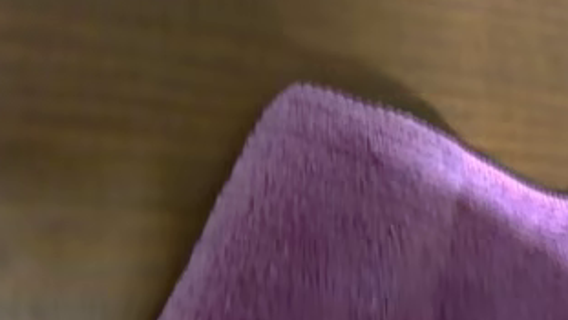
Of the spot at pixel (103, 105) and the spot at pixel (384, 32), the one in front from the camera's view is the spot at pixel (103, 105).
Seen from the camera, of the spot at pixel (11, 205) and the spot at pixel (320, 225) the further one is the spot at pixel (320, 225).
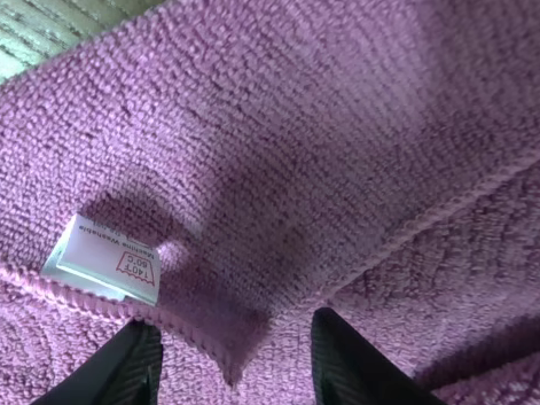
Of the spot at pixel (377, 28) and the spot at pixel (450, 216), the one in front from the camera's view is the spot at pixel (377, 28).
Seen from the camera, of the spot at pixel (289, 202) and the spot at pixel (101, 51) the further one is the spot at pixel (289, 202).
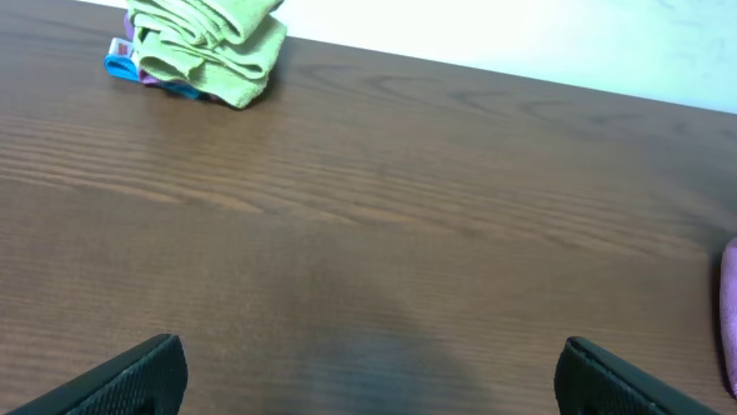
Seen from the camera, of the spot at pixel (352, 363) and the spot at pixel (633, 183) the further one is the spot at pixel (633, 183).
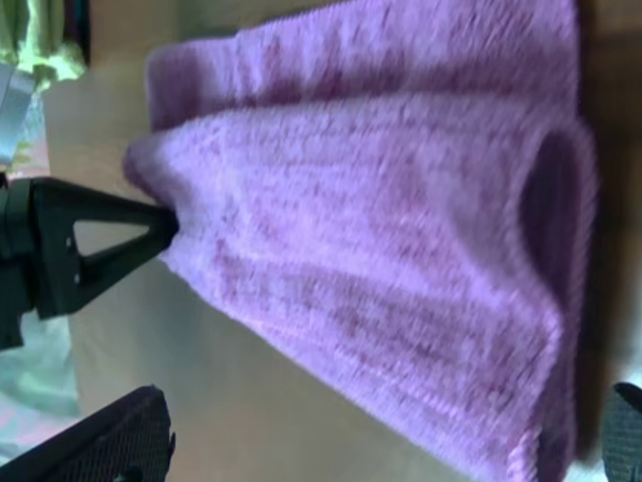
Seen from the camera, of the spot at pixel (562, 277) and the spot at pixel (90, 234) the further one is the spot at pixel (90, 234).
